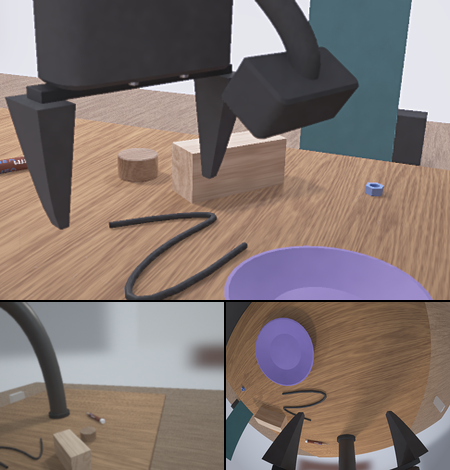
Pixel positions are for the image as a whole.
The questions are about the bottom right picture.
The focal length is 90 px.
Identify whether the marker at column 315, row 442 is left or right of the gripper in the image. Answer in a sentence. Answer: Measured against the claw, the marker at column 315, row 442 lies left.
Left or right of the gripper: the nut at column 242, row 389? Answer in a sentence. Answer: The side of the gripper that the nut at column 242, row 389 is on is the left.
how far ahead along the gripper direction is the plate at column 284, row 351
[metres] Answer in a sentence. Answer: The approach depth from the fingertips to the plate at column 284, row 351 is about 0.119 metres.
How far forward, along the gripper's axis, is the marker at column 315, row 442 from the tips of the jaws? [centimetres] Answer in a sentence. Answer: The gripper's remaining advance to be level with the marker at column 315, row 442 is 12.4 centimetres.
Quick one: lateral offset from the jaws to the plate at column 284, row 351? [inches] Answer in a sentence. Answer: Measured left/right from the fingertips, the plate at column 284, row 351 sits 5.1 inches left.
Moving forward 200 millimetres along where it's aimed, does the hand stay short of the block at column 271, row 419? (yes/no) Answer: no
